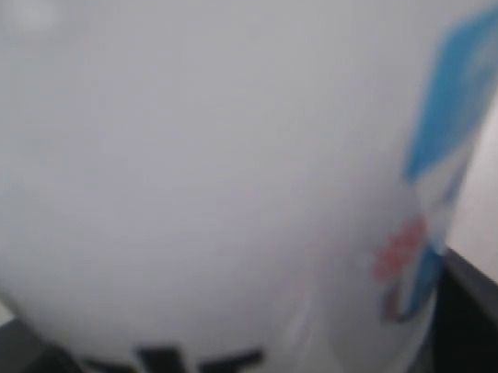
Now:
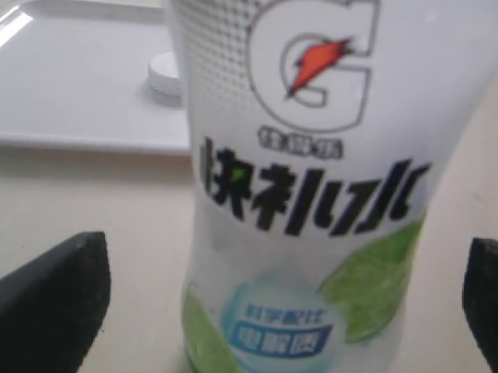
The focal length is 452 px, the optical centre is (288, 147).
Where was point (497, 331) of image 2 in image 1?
on the gripper
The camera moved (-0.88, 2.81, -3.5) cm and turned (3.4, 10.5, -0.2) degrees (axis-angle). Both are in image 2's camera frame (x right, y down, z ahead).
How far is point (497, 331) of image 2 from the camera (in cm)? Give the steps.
Same point in image 1: it moves with the camera, so can't triangulate
Depth: about 9.1 cm
